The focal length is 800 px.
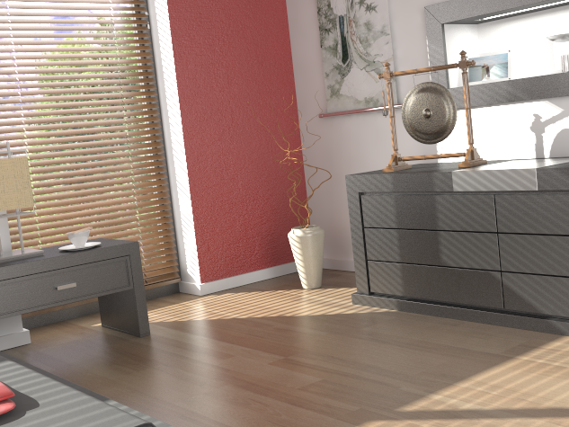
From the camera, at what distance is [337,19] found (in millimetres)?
4357

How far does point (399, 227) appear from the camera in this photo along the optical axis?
11.3ft

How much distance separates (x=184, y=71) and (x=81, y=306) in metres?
1.35

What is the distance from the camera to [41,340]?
3.76 m

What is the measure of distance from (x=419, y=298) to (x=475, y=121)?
92cm

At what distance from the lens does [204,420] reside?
95.5 inches

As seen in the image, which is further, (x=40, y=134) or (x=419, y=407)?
(x=40, y=134)

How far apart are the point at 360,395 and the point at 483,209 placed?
99cm

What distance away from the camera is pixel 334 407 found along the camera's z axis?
2.39 metres

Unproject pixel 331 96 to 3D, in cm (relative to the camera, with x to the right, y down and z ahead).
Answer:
(27, -66, 449)

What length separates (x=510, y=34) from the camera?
149 inches

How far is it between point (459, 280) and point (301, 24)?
2069 millimetres

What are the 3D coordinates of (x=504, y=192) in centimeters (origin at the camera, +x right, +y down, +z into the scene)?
(84, -8, 299)

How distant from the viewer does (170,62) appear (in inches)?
169

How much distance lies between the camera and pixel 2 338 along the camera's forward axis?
3644 millimetres

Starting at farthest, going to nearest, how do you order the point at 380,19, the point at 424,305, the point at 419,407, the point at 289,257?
the point at 289,257, the point at 380,19, the point at 424,305, the point at 419,407

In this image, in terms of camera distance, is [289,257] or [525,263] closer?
[525,263]

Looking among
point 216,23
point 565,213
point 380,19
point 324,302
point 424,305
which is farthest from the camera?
point 216,23

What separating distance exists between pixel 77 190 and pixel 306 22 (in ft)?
5.24

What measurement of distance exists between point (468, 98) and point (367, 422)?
1.66 metres

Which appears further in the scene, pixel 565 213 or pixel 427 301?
pixel 427 301

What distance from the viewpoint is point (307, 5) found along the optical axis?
4.56 meters

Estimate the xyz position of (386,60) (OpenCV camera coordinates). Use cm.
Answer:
(53, -79, 410)
